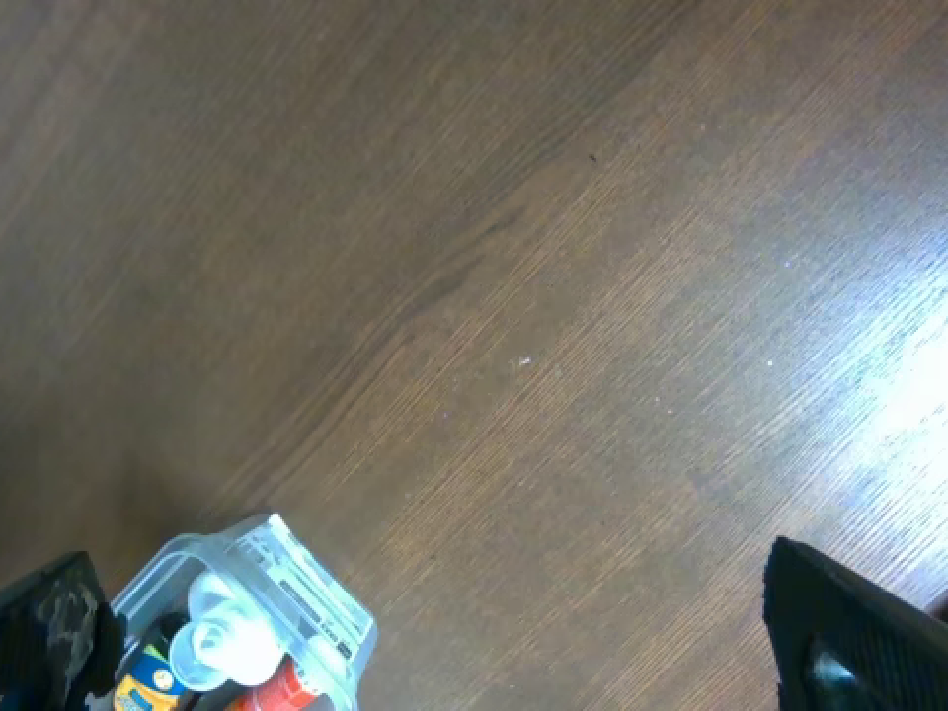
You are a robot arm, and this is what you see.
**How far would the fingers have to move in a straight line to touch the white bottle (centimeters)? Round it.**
30 cm

